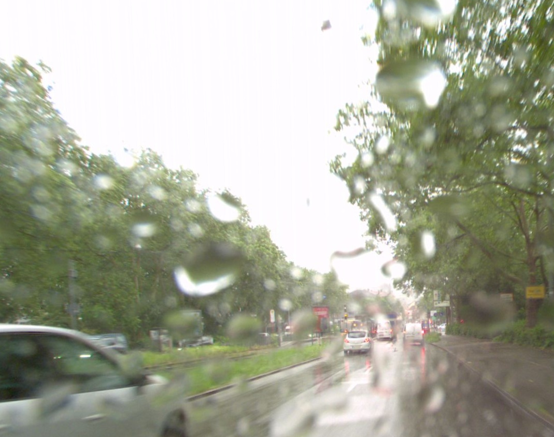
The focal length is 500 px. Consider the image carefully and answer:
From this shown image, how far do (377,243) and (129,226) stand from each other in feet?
103

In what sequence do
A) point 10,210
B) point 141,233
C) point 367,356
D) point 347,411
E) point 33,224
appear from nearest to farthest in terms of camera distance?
point 347,411
point 367,356
point 33,224
point 10,210
point 141,233

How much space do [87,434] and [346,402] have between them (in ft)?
20.7

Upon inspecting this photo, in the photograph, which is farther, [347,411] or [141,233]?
[141,233]

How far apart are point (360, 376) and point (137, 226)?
32092mm

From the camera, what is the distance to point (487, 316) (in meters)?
41.2

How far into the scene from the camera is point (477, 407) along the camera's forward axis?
27.0ft

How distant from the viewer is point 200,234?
59.4 metres

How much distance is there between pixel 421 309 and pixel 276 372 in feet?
129

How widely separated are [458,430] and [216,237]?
53.0m

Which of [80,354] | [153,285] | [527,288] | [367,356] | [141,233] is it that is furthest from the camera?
[153,285]

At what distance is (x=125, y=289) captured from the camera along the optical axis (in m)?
54.2

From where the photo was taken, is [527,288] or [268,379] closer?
[268,379]

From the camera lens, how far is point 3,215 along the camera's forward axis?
3227cm

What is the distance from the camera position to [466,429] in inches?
254

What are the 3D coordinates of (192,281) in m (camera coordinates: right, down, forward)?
(-12.02, 9.61, 81.66)

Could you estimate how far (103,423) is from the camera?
451 centimetres

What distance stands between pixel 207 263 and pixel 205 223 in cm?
464

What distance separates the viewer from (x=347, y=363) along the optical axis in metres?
29.8

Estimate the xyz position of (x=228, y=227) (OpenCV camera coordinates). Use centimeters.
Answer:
(-569, 134, 6993)

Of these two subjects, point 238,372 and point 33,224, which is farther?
point 33,224

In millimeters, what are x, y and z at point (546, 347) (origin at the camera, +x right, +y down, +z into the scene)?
(12815, 5841, 21489)

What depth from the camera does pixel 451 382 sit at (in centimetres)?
5101
